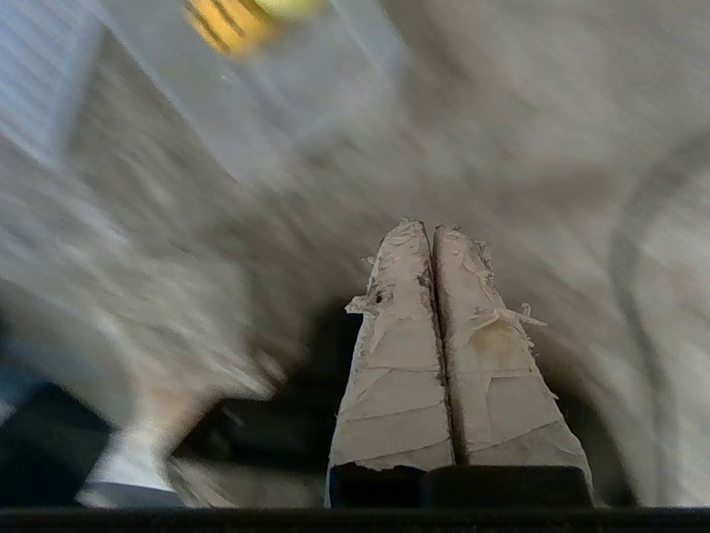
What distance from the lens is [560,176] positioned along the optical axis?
393 millimetres

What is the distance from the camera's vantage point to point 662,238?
0.38 meters

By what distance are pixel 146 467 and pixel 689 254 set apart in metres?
1.27

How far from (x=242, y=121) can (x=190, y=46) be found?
0.272 ft

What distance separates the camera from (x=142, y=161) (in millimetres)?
599

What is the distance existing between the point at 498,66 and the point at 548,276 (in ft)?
0.66

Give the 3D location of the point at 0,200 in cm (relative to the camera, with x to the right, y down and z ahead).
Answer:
(-55.6, -10.4, 78.4)

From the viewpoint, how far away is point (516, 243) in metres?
0.45

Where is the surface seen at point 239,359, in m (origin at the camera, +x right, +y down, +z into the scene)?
(-0.179, 0.146, 0.759)

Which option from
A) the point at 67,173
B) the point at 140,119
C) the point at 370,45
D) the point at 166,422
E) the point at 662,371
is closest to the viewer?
the point at 370,45

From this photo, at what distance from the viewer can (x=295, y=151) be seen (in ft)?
1.62

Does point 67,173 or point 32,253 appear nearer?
point 67,173

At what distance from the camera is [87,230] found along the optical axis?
731mm

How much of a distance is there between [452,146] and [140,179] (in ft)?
1.34

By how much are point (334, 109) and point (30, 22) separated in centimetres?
37.0

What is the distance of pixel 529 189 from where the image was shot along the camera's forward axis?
0.41 m

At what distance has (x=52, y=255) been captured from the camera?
81.3cm

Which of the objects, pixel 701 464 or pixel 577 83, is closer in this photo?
pixel 577 83

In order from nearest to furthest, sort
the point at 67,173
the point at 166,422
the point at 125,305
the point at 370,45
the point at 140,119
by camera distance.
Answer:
the point at 370,45 → the point at 140,119 → the point at 67,173 → the point at 125,305 → the point at 166,422

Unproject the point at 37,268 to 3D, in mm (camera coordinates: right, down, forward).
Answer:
(-550, 3, 861)

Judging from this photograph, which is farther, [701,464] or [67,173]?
[67,173]

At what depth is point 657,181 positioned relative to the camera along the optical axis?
1.187 ft

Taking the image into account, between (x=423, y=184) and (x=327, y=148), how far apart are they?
4.06 inches
